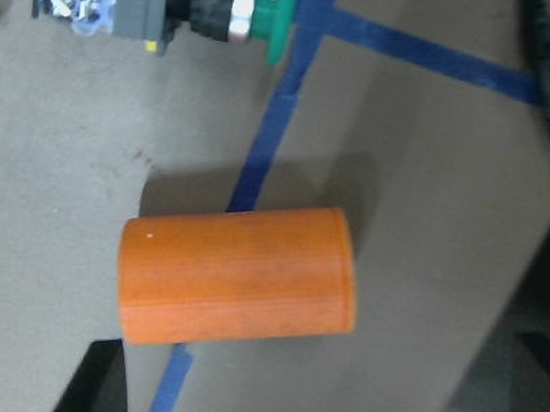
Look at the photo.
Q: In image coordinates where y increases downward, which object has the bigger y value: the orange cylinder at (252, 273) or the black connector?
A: The orange cylinder.
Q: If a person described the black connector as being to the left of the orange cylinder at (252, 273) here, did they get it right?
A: No.
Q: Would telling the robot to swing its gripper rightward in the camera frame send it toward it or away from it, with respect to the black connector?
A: Toward it.
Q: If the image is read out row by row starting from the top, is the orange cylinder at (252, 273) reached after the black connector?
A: Yes.
